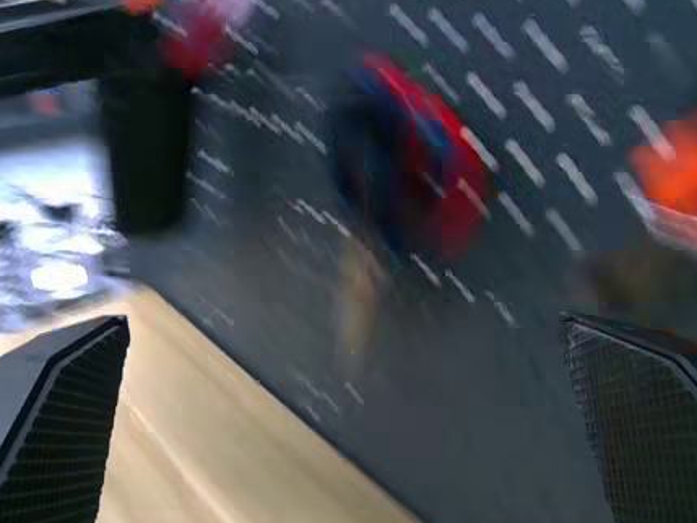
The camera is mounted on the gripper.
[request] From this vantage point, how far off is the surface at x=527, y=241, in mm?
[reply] 264mm
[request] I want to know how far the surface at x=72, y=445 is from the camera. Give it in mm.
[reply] 75mm
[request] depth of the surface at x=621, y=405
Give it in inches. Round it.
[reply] 4in
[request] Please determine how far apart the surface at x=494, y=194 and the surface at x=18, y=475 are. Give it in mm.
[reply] 229mm
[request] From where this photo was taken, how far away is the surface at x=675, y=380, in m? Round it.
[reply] 0.08m
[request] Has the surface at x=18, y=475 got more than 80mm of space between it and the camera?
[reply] nope
